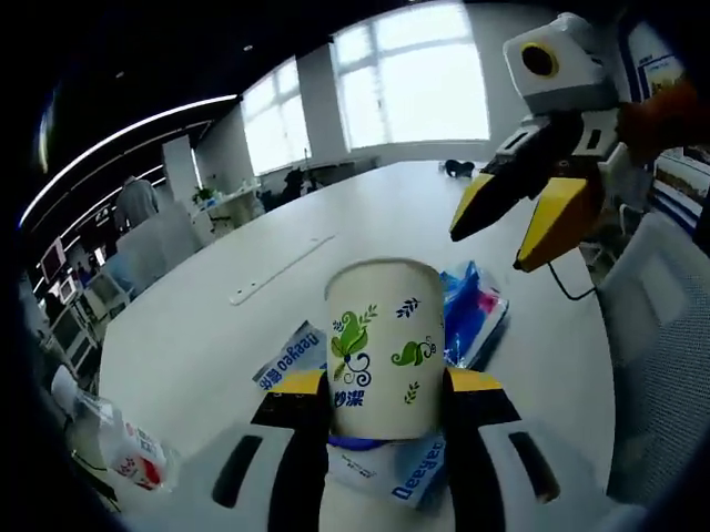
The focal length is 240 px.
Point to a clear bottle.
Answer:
[124,449]

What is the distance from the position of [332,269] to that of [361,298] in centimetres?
33.3

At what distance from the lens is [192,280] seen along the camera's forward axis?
0.516 metres

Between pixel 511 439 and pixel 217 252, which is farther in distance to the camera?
pixel 217 252

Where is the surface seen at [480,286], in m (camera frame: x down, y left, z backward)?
(0.017, -0.124, -0.261)

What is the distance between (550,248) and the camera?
81 mm

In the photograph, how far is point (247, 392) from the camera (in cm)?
21.8

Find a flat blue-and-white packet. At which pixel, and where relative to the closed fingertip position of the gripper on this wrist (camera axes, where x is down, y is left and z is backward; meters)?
(291, 353), offset (0.040, 0.094, -0.117)

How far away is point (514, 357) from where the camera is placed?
208 mm

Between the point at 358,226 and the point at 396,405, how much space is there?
552mm

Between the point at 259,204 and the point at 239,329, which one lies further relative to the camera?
the point at 259,204

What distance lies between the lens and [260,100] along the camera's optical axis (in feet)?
9.199

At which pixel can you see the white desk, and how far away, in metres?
(211, 333), 0.316 metres

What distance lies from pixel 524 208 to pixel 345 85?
277.7 cm

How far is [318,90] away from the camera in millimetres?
2286

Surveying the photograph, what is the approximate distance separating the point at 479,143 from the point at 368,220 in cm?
193.0

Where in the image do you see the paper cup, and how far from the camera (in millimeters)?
(386,346), 92 millimeters

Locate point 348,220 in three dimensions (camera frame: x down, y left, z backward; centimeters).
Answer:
(-15.1, 8.1, -66.2)

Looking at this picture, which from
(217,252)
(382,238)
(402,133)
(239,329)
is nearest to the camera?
(239,329)

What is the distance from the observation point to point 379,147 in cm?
242.4

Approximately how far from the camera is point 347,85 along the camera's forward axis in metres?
2.176
